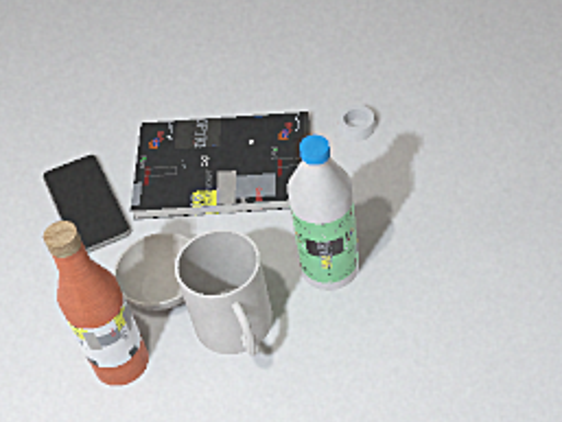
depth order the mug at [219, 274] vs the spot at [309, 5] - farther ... The spot at [309, 5]
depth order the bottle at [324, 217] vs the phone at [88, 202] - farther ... The phone
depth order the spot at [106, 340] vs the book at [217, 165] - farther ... The book at [217, 165]
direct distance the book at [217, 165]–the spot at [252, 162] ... 0.04 m
